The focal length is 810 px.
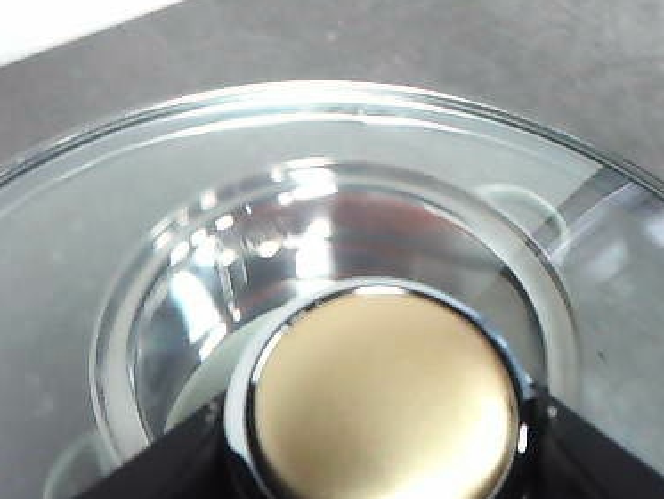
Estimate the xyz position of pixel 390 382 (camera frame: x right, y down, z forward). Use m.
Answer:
(0.008, 0.018, 0.107)

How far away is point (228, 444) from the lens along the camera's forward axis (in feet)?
0.368

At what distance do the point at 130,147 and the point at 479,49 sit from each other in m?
0.622

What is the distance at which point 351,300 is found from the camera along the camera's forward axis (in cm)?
11.6

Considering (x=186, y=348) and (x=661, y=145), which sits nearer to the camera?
(x=186, y=348)

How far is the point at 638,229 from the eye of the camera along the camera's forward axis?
0.199 metres

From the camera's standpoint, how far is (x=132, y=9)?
0.802m

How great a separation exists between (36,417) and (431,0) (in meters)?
0.710

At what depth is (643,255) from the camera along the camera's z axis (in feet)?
0.646

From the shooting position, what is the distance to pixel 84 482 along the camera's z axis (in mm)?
197

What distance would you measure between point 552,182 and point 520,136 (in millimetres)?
16

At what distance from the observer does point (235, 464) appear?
10.7 centimetres

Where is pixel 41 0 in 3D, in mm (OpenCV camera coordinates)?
(-256, -220, 735)

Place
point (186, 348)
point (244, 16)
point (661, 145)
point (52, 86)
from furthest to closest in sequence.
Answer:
point (244, 16) → point (52, 86) → point (661, 145) → point (186, 348)

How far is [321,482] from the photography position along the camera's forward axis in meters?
0.099

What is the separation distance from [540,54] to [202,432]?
2.367ft

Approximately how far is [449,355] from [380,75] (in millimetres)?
665

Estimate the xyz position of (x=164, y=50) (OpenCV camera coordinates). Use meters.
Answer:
(-0.158, -0.189, 0.780)

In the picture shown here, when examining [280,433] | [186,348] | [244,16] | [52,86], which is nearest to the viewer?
[280,433]

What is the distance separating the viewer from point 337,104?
215 mm

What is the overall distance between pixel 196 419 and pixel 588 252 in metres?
0.121

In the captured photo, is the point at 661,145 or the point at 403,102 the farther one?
the point at 661,145

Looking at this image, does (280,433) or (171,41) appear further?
(171,41)
